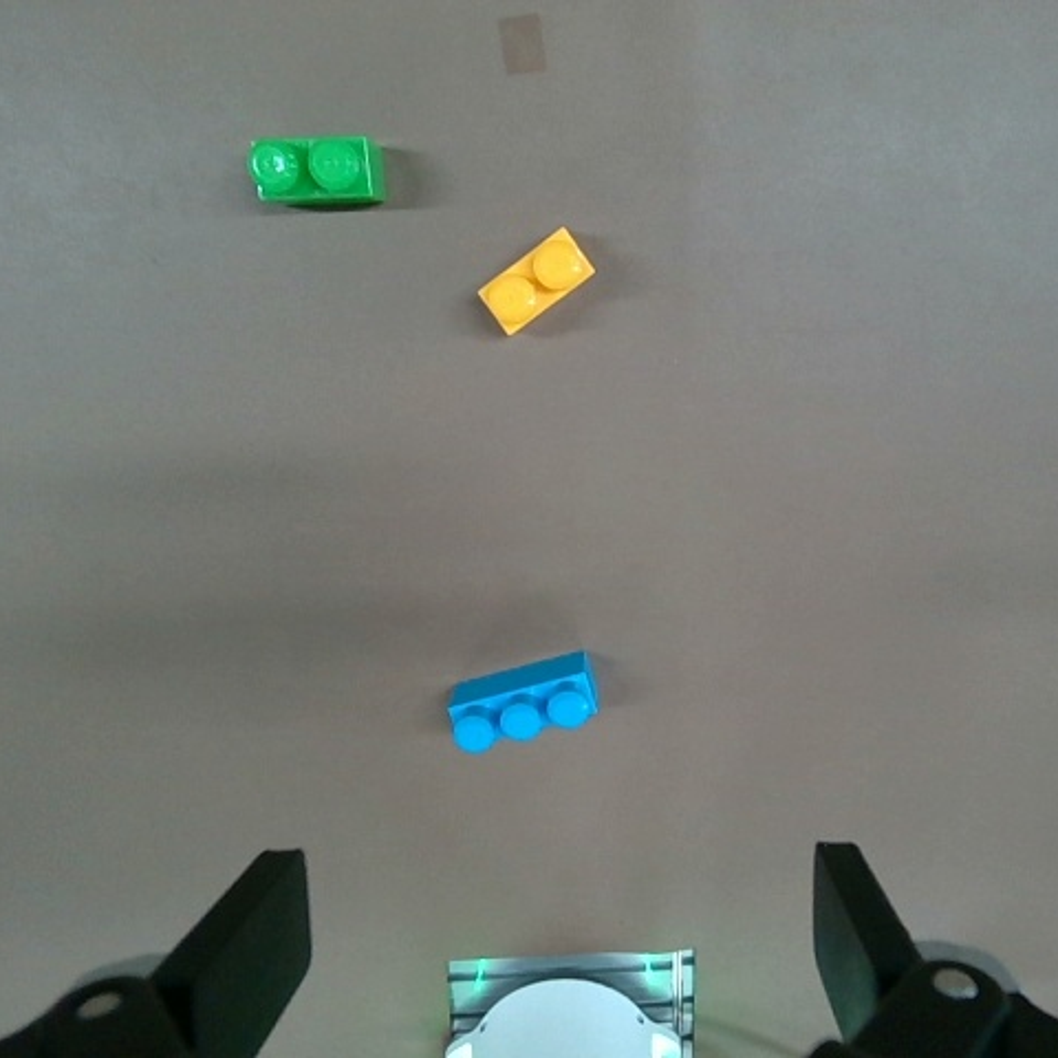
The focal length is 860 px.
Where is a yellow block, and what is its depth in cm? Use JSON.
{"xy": [556, 265], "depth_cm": 47.3}
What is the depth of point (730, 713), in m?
0.618
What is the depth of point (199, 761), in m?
0.607
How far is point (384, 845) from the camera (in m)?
0.635
